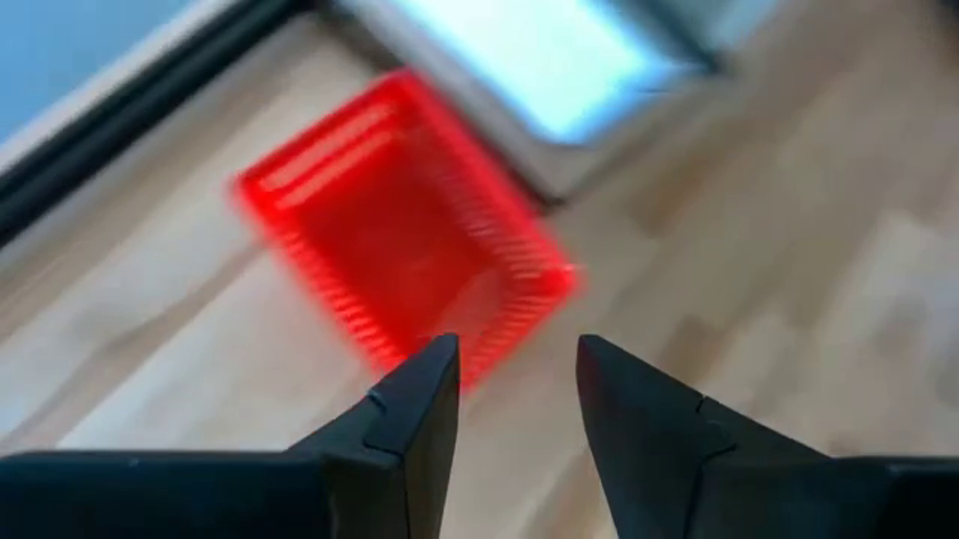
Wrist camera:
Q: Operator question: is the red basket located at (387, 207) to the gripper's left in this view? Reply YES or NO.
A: YES.
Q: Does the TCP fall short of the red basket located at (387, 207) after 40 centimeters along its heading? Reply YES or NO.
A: NO.
